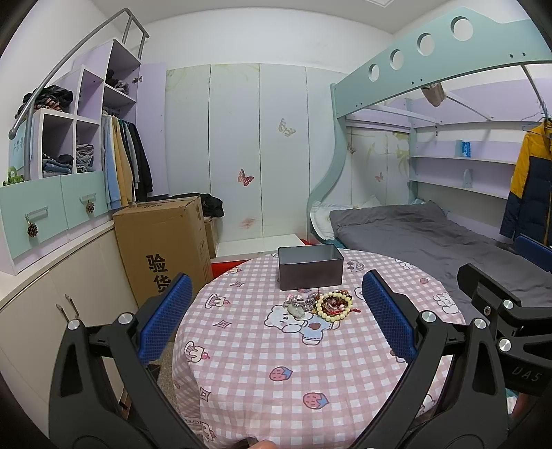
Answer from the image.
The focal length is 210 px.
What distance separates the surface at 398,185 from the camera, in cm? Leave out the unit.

186

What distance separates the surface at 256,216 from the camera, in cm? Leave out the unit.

169

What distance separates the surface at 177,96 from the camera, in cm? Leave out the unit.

136

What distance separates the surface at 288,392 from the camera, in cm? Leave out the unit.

20

